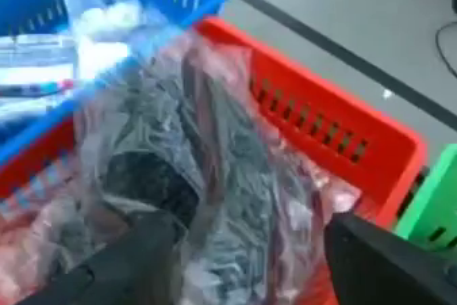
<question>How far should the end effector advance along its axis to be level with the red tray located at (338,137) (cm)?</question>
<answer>Approximately 7.5 cm</answer>
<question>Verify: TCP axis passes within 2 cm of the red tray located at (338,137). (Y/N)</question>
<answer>N</answer>
